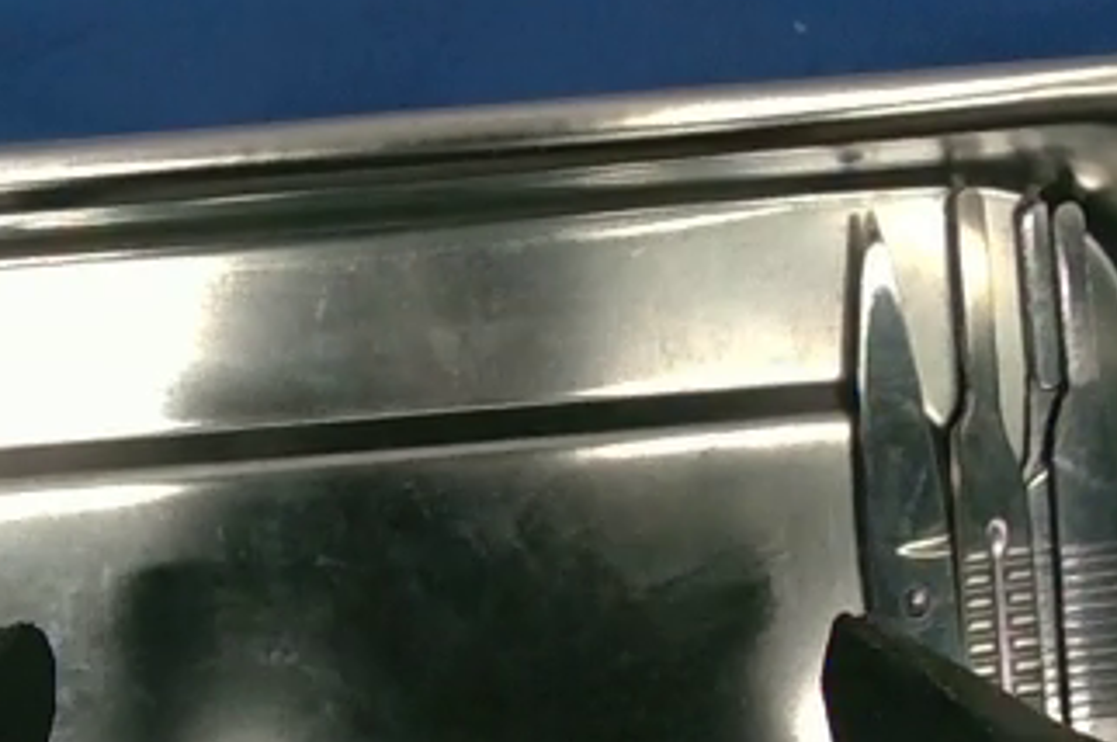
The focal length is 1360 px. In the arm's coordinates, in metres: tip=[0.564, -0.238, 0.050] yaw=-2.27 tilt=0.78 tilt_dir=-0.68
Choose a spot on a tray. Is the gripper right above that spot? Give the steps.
Tray: pixel (411, 459)
Going straight down, the gripper lands at: (450, 601)
Gap right in the picture ≈ -0.005 m
Gap up in the picture ≈ 0.018 m
Picture right, in the arm's axes = (cos(yaw), sin(yaw)) = (cos(-2.27), sin(-2.27)) = (-0.644, -0.765)
Picture up, in the arm's axes = (-sin(yaw), cos(yaw)) = (0.765, -0.644)
Move = gap right × picture right + gap up × picture up = -0.005 × (-0.644, -0.765) + 0.018 × (0.765, -0.644) = (0.017, -0.008) m
New position = tip + move = (0.564, -0.238) + (0.017, -0.008) = (0.581, -0.246) m
Length of the move = √(0.017² + (-0.008)²) = 0.019 m
Lined up (within 0.02 m)? 0.019 < 0.02, so yes
